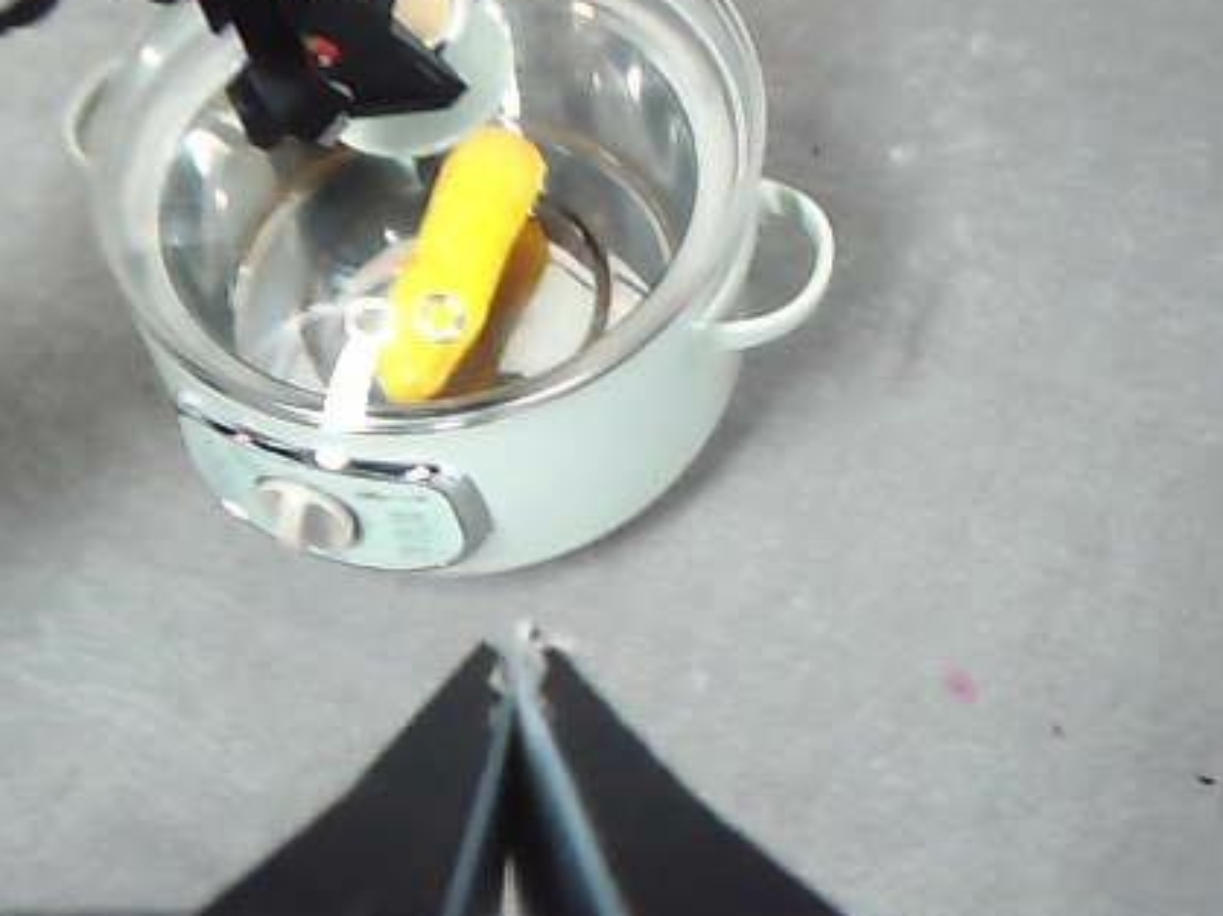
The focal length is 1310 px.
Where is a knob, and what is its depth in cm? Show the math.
Position in the image: (313, 523)
Edges: (265, 498), (351, 541)
Size in the image = sqrt((351 - 265)^2 + (541 - 498)^2) = 96 px
True size ≈ 3.4 cm
Distance from the camera = focal length * true size / size in the image = 1310 * 3.4 / 96 = 46.4 cm
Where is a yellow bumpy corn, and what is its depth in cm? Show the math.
Position in the image: (488, 188)
Edges: (416, 250), (500, 284)
Size in the image = sqrt((500 - 416)^2 + (284 - 250)^2) = 91 px
True size ≈ 3.6 cm
Distance from the camera = focal length * true size / size in the image = 1310 * 3.6 / 91 = 51.8 cm
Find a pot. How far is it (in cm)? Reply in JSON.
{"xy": [255, 261], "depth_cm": 56.5}
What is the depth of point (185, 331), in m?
0.468
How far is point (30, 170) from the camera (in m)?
0.681
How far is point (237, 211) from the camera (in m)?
0.554
